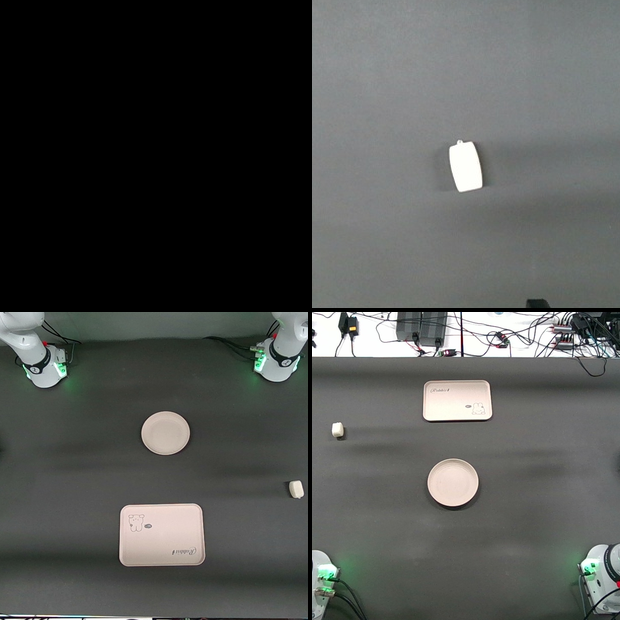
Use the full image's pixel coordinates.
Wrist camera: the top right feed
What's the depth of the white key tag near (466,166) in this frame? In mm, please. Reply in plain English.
Seen from the camera, the white key tag near (466,166) lies at a depth of 514 millimeters.
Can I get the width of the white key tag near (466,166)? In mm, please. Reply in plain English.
The physical width of the white key tag near (466,166) comes out to 37 millimeters.
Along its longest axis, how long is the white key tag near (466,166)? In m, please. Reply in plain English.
At its longest, the white key tag near (466,166) measures roughly 0.067 meters.
